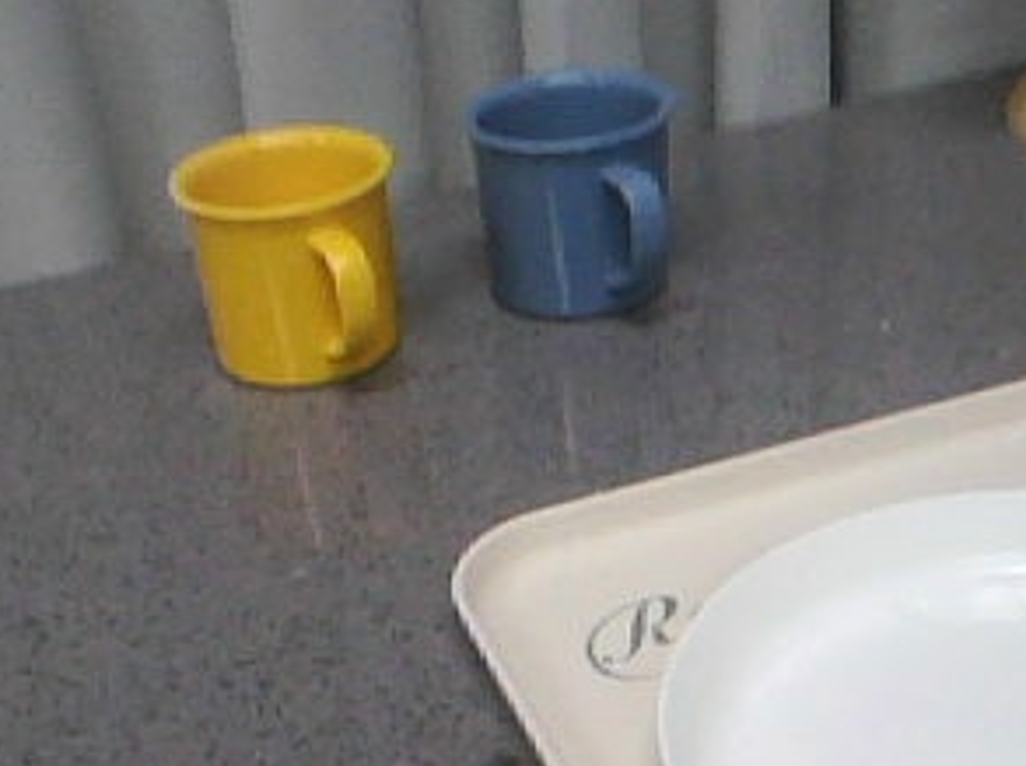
How wide do my fingers need to spread to hold the yellow mug at x=281, y=204?
Options: 7cm | 14cm
Answer:
7cm
Can u tell how long the yellow mug at x=281, y=204 is
Options: 5cm | 10cm
Answer:
10cm
Guess how far the yellow mug at x=281, y=204 is from the lens.
Options: 30cm | 62cm
Answer:
62cm
depth from camera for the blue mug at x=569, y=145
Options: 36cm | 59cm
Answer:
59cm
